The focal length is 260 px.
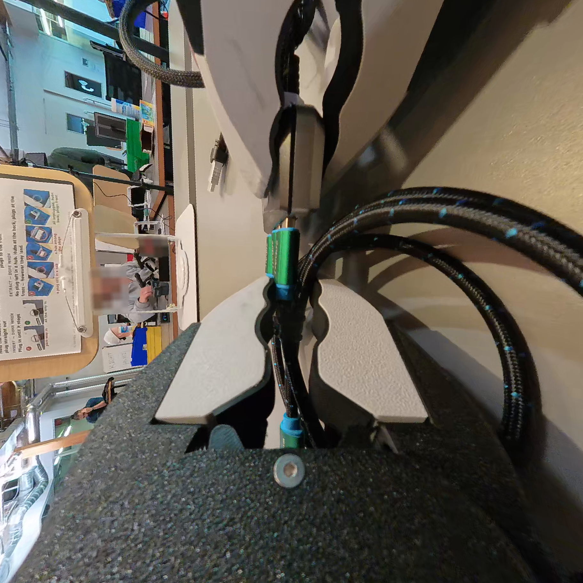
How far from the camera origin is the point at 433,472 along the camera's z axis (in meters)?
0.052

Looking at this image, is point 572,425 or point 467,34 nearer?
point 572,425

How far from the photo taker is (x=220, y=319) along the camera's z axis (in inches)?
3.71

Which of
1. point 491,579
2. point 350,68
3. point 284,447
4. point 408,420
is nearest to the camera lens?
point 491,579

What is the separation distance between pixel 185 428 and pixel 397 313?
99mm

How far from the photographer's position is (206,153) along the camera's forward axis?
365 mm

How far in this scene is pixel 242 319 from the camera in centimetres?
9.4

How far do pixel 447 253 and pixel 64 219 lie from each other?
557 mm

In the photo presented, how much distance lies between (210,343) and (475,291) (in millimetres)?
93

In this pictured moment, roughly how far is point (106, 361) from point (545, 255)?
9.952 feet

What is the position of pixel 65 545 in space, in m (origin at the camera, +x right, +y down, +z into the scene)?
(-0.038, 0.043, 0.043)

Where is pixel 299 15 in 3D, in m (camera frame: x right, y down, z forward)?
(0.004, -0.132, 0.126)

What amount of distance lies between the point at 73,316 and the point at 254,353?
50.0 centimetres

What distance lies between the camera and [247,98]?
8.5 cm

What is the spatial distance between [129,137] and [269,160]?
2.338 metres

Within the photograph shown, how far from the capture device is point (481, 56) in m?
0.092

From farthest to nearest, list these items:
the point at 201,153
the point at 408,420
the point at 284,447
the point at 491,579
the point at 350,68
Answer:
the point at 201,153
the point at 284,447
the point at 350,68
the point at 408,420
the point at 491,579

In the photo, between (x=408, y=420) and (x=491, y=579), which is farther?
(x=408, y=420)

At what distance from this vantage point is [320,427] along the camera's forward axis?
0.116 meters

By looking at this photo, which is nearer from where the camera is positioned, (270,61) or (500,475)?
(500,475)

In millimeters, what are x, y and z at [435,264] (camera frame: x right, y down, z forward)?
(57, -10, 102)

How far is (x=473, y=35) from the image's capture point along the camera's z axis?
0.094 metres

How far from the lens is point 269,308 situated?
102 millimetres
